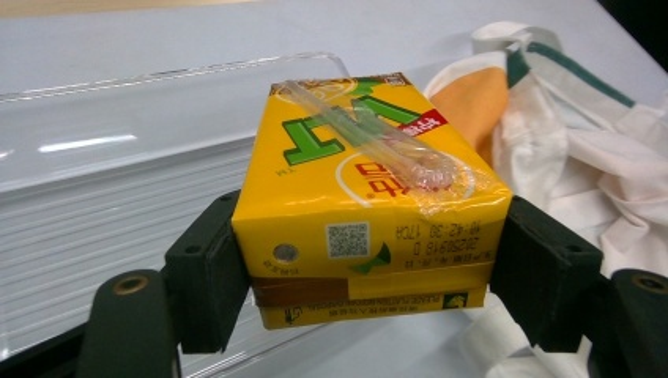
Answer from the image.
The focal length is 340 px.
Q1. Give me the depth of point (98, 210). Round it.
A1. 0.22 m

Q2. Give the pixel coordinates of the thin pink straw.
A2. no thin pink straw visible

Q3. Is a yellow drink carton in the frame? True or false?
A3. true

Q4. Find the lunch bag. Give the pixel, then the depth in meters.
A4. lunch bag not visible

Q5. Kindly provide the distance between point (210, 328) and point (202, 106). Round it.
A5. 0.24 m

